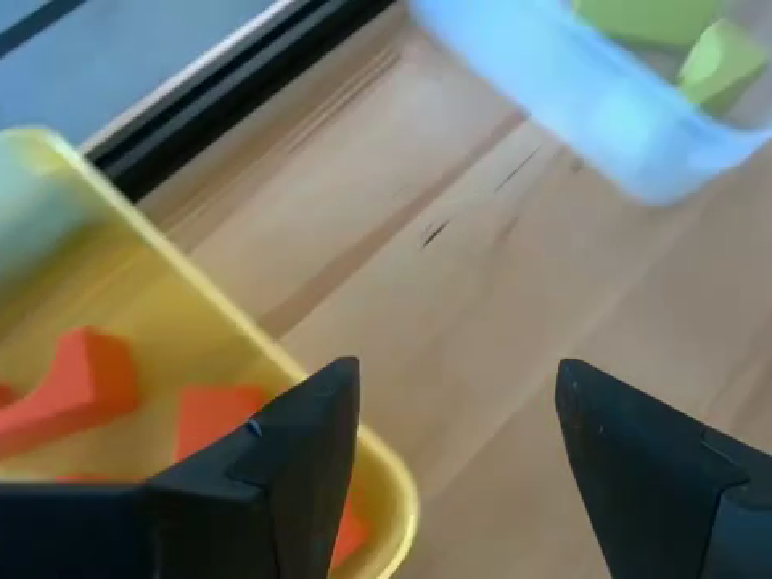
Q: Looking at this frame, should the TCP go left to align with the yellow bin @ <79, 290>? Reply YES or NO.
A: YES
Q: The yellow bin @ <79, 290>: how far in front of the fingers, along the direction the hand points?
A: 0.113 metres
